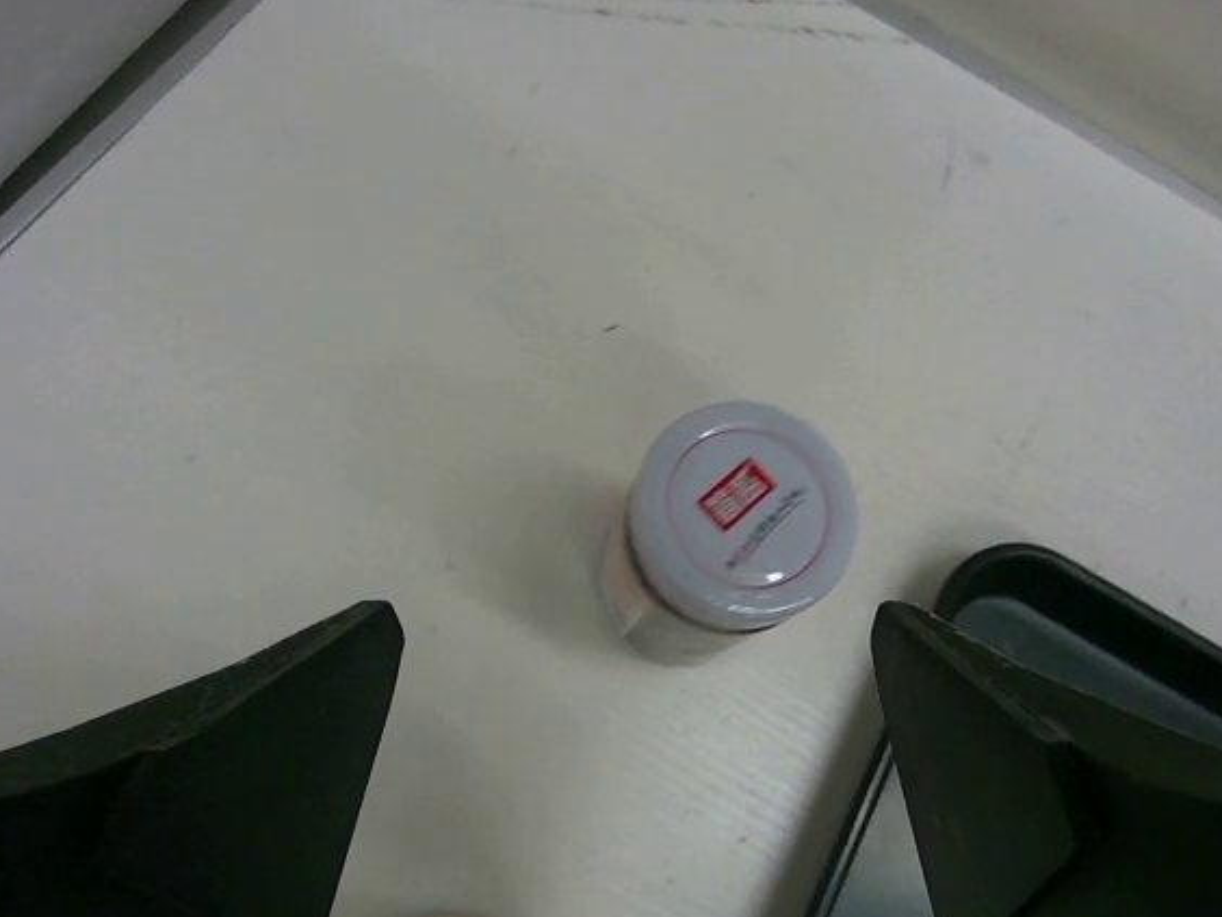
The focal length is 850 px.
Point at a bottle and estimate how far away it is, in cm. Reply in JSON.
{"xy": [735, 532], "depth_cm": 22.2}
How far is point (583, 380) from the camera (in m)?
0.330
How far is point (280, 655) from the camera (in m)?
0.115
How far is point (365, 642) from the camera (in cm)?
13.5
